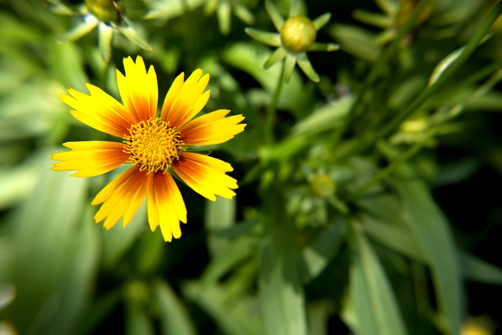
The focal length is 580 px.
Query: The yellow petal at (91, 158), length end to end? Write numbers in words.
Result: Seventeen millimetres.
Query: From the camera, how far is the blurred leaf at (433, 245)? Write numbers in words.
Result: One hundred ninety-two millimetres.
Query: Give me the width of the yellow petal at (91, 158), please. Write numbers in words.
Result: Eight millimetres.
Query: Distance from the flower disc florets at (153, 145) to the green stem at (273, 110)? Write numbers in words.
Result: Forty-three millimetres.
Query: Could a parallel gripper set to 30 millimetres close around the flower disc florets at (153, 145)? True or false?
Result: True.
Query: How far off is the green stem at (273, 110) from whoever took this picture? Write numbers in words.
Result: One hundred seventy-three millimetres.
